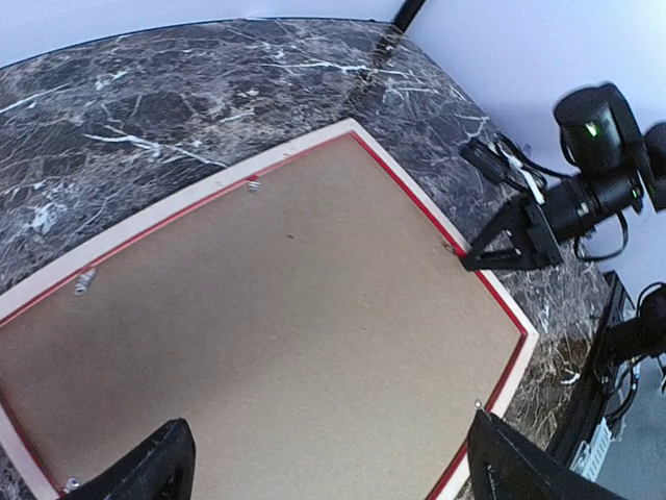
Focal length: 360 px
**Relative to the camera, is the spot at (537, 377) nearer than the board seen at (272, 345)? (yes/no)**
No

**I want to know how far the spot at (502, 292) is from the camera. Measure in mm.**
Depth: 378mm.

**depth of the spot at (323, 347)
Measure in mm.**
The spot at (323, 347) sits about 274mm away.

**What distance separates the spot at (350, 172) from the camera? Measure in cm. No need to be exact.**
Its depth is about 38cm.

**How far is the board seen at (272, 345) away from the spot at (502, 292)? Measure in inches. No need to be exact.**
Roughly 11in in a straight line.

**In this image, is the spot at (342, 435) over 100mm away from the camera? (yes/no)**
Yes

